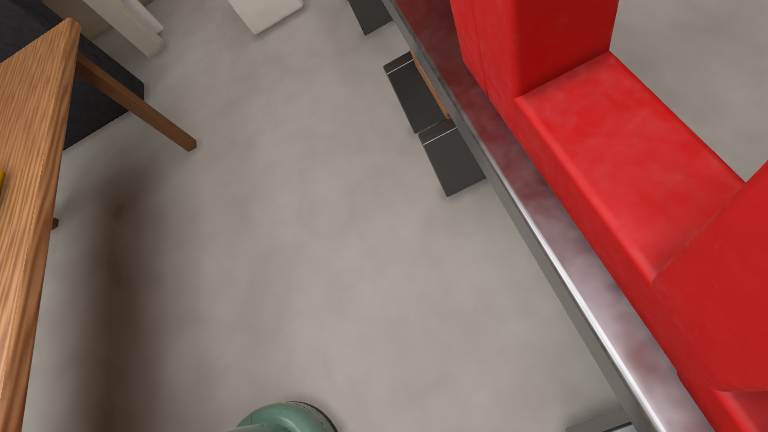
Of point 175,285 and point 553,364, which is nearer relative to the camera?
point 553,364

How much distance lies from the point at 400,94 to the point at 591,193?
3.961 feet

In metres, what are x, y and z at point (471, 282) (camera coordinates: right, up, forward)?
(0.345, -0.262, 1.516)

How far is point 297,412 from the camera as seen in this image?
1.387 metres

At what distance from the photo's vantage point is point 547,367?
4.303 ft

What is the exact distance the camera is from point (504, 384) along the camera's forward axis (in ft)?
4.381

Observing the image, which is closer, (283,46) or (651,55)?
(651,55)

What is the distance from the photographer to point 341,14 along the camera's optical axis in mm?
2500

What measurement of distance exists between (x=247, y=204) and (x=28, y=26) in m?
1.732

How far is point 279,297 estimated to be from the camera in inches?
70.64

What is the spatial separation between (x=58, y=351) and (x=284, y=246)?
4.860 feet

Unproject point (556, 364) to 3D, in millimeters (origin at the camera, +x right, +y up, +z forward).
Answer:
(586, -504, 1306)

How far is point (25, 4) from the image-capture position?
225.0 centimetres

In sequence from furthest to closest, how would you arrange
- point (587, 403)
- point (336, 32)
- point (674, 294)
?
point (336, 32), point (587, 403), point (674, 294)

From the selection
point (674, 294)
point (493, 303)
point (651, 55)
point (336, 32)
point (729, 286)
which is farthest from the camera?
point (336, 32)

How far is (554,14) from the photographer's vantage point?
0.561m

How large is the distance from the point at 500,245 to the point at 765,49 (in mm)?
1265

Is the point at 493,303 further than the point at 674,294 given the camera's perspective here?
Yes

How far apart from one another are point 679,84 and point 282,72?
82.45 inches

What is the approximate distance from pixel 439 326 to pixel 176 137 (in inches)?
76.16

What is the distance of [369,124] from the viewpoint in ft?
6.672

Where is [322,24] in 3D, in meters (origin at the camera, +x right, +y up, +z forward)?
(-0.404, 1.258, 2.527)

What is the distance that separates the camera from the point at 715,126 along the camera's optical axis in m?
1.437
